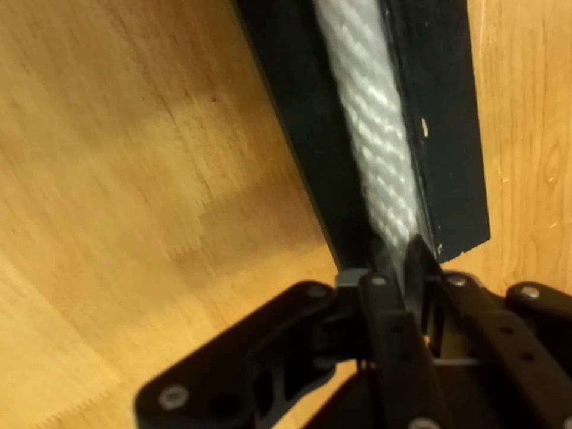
* **viewer distance to the groove:** 16 centimeters.
